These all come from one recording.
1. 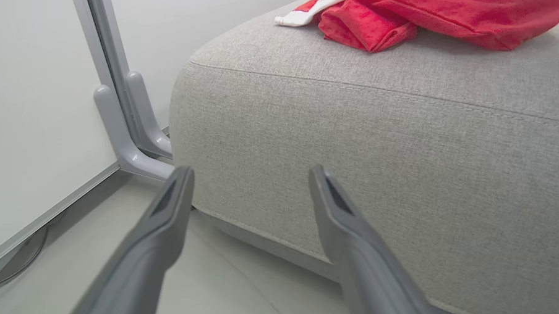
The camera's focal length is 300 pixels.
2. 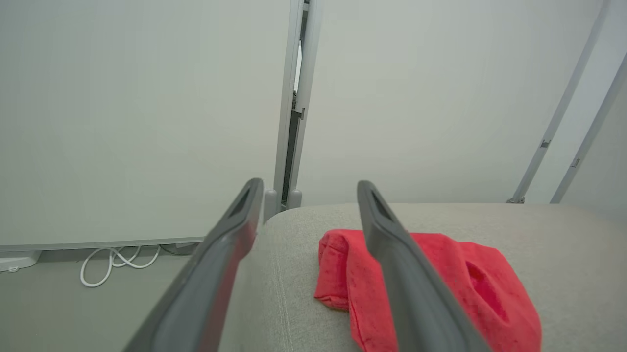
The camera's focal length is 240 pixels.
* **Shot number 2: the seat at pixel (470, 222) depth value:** 467 mm.
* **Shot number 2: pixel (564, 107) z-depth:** 933 mm.
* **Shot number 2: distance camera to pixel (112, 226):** 652 mm.
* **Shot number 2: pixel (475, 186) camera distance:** 1013 mm.
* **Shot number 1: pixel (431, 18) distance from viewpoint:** 269 mm.
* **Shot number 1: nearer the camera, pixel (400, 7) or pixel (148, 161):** Pixel (400, 7).
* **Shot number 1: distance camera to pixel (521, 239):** 251 mm.
